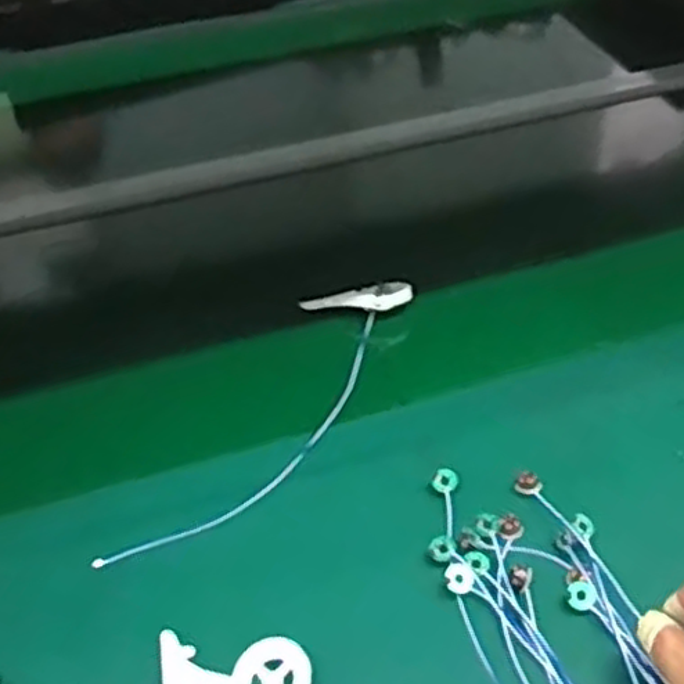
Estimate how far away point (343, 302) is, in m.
0.678
